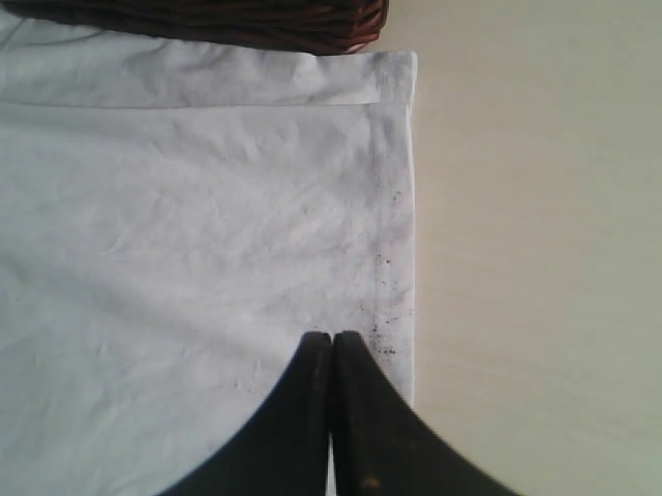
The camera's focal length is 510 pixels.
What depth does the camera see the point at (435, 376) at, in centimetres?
The camera is 24.9 centimetres from the point at (435, 376).
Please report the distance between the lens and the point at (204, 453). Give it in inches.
It's roughly 9.6 inches from the lens.
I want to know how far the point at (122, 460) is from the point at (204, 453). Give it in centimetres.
Roughly 4.0 centimetres.
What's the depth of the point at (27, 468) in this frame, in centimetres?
I'd say 24.8 centimetres.
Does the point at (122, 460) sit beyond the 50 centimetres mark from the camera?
No
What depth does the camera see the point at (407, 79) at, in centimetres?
Approximately 31.3 centimetres.
